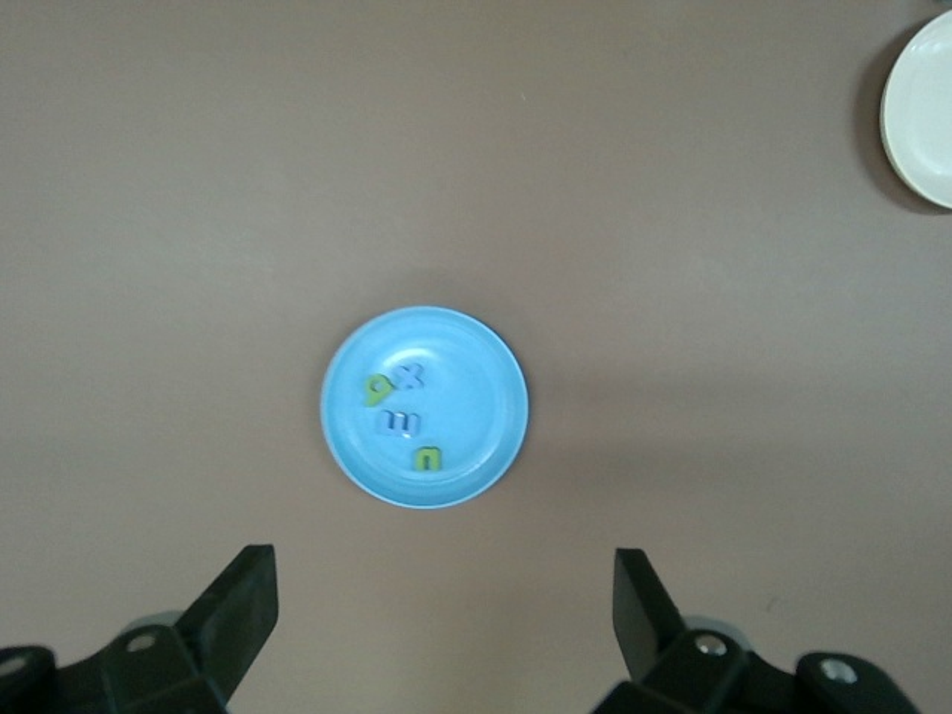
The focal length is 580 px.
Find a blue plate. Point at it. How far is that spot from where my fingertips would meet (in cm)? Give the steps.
Where the fingertips would meet: pixel (444, 581), depth ≈ 16.4 cm
Blue plate: pixel (484, 372), depth ≈ 58.1 cm
Ahead = object depth - fingertip depth = 58.1 - 16.4 = 41.7 cm
Right of the fingertips ≈ 1.4 cm
Down from the fingertips ≈ -5.3 cm
Distance = √(ahead² + right² + down²) = √(41.7² + 1.4² + (-5.3)²) = 42.1 cm
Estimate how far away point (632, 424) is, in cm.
60.2
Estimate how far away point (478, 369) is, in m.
0.581
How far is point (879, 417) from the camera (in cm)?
62.1
